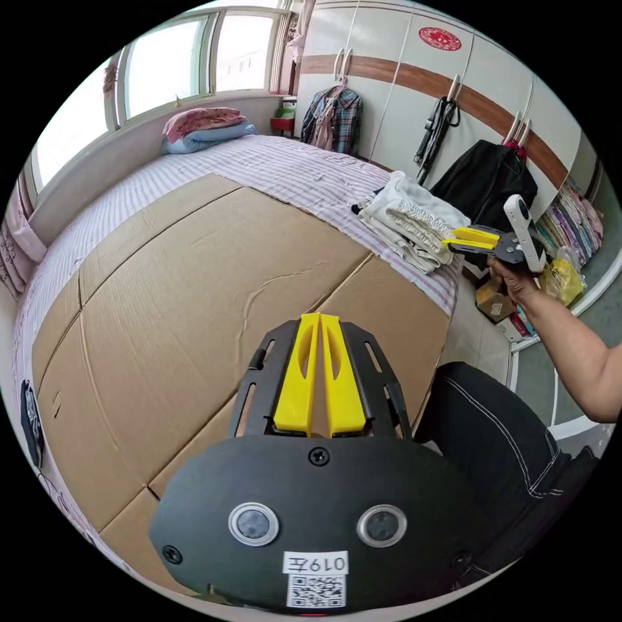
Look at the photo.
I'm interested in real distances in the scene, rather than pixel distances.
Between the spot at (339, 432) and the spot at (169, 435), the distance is 31 cm.
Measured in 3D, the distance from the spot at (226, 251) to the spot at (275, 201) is 25 cm.
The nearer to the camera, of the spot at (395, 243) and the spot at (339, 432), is the spot at (339, 432).
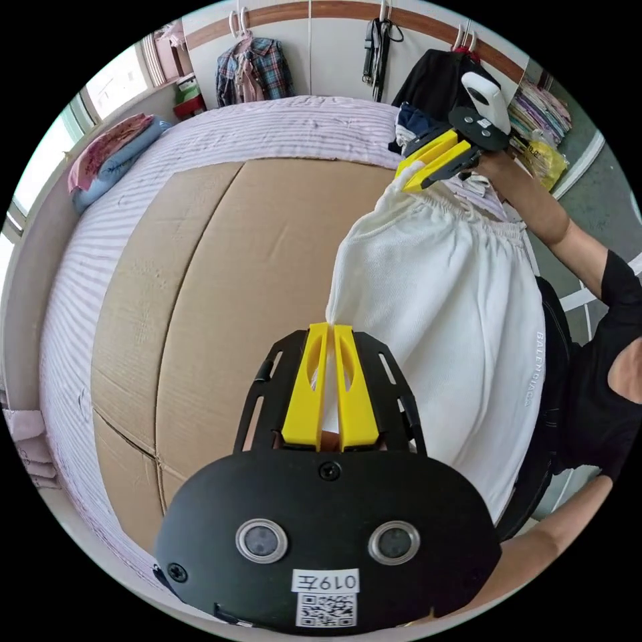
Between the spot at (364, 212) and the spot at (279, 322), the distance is 23 cm.
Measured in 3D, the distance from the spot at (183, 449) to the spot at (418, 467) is 34 cm.
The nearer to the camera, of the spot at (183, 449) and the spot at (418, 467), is the spot at (418, 467).
